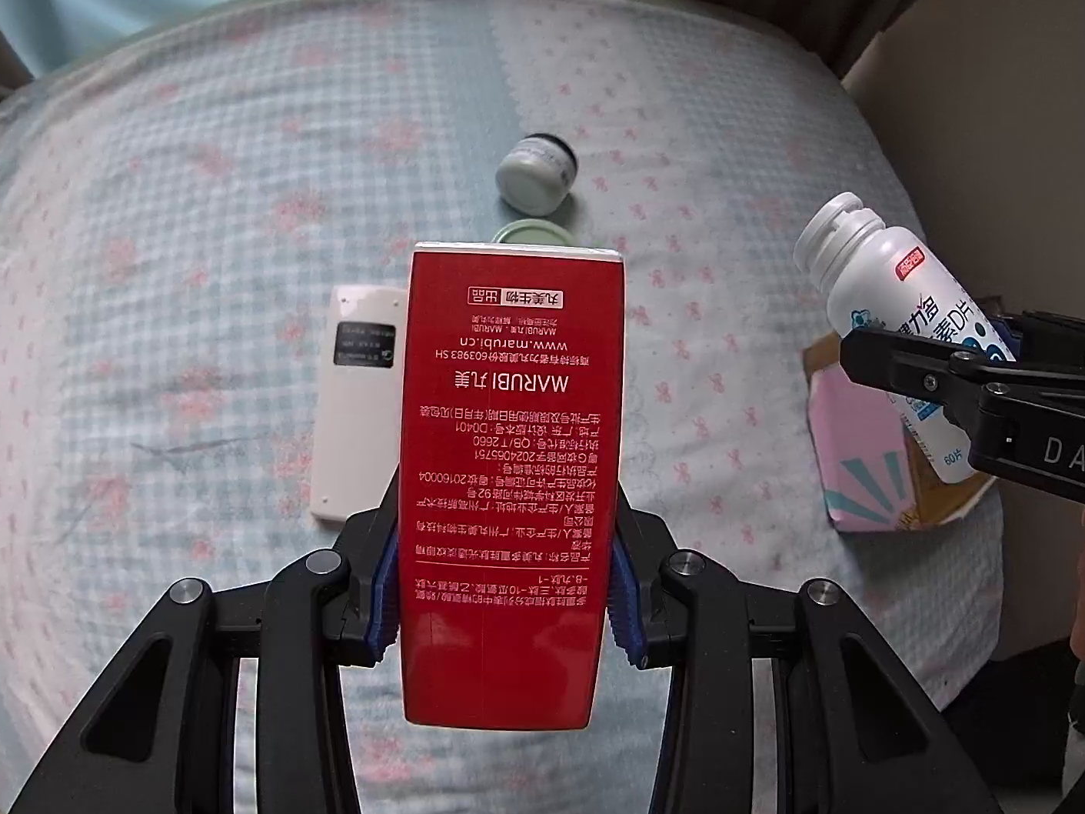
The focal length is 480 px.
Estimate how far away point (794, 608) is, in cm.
6.4
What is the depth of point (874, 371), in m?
0.117
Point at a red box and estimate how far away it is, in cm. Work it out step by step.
Pixel: (512, 484)
Endpoints: (399, 481), (616, 494)
Size in the image = √((616 - 399)² + (494 - 481)²) = 217 px
True size ≈ 3.9 cm
Depth = focal length · true size / size in the image = 480 · 3.9 / 217 = 8.6 cm
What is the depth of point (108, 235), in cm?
30.0
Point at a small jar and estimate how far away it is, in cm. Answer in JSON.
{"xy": [535, 174], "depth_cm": 32.4}
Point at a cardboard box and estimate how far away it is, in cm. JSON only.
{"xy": [883, 468], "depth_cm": 26.6}
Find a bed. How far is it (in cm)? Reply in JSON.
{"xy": [122, 345], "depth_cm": 27.8}
